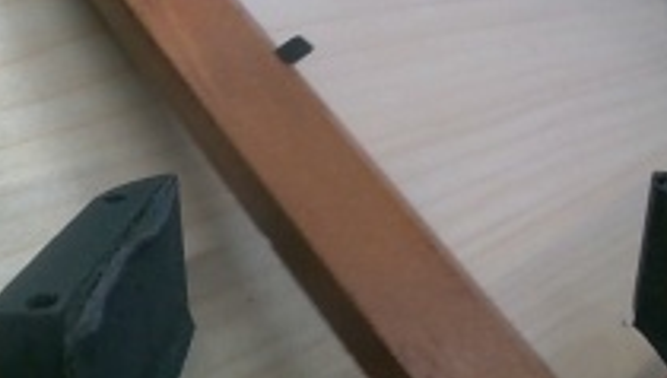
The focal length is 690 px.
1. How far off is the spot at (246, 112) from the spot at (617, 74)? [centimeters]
15.7
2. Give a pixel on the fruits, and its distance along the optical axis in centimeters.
no fruits visible
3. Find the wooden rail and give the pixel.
(341, 211)
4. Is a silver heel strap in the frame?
no
